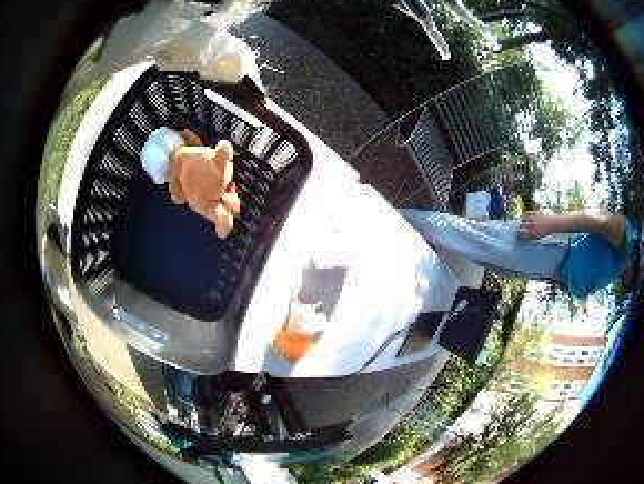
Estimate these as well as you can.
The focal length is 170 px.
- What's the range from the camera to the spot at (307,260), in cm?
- 37.6 cm or so.
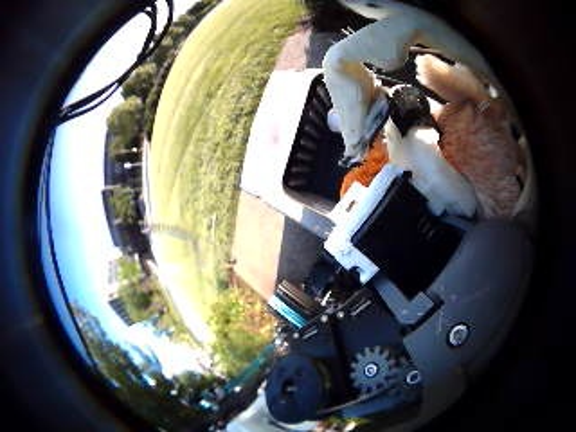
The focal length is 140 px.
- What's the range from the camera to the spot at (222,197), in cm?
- 168.1 cm or so.
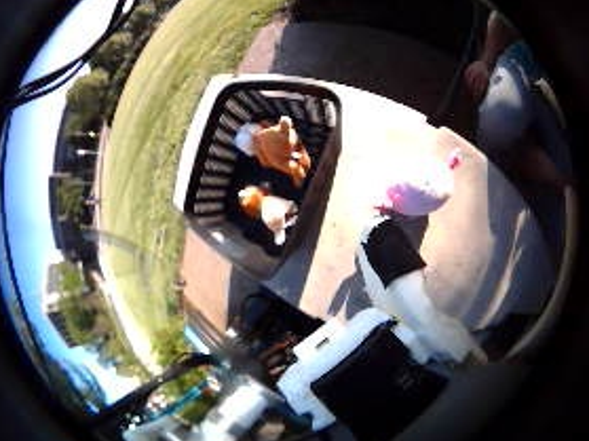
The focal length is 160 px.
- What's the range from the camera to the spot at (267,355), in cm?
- 49.0 cm or so.
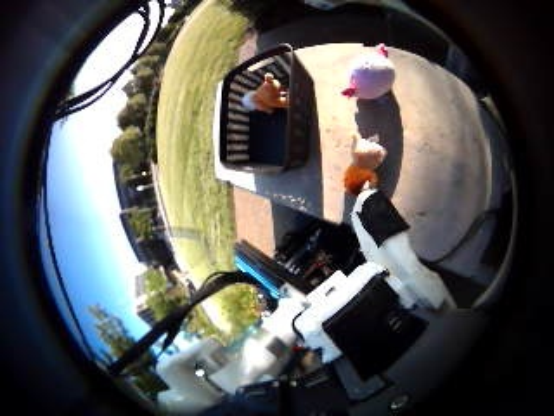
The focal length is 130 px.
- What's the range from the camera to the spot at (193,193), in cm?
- 283.2 cm or so.
